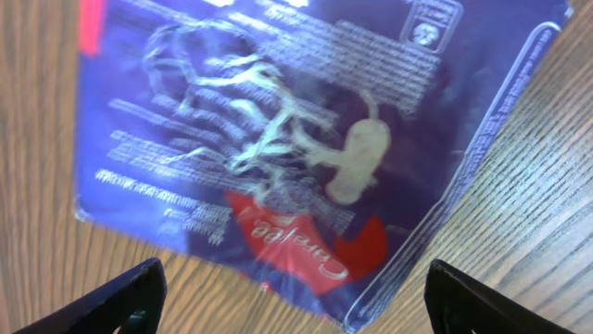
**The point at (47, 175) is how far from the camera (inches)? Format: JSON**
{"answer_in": 7.5}

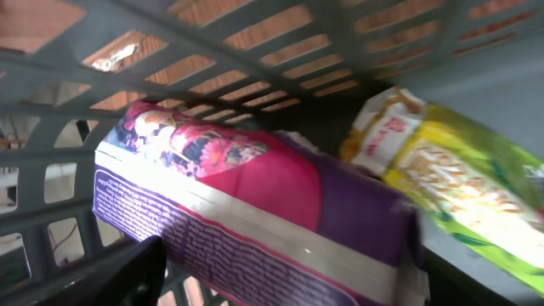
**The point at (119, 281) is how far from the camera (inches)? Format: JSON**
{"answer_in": 2.7}

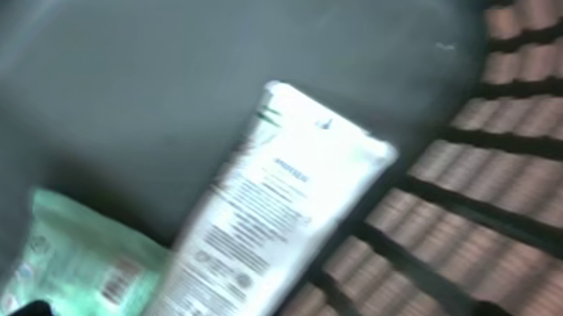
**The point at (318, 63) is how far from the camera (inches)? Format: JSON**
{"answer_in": 10.4}

